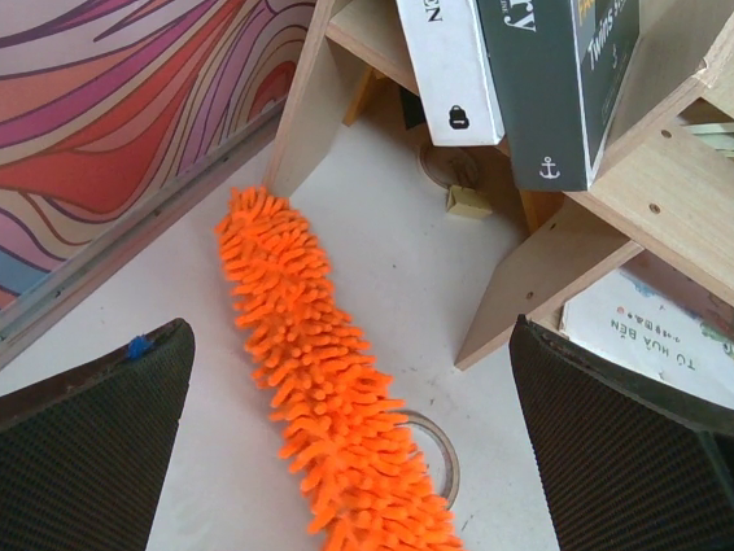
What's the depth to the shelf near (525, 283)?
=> Depth: 47.3 cm.
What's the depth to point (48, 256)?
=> Depth: 45.2 cm.
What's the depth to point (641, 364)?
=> Depth: 42.1 cm.
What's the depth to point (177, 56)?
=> Depth: 43.0 cm.
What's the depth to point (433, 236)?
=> Depth: 59.8 cm.
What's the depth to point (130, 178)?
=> Depth: 48.7 cm.
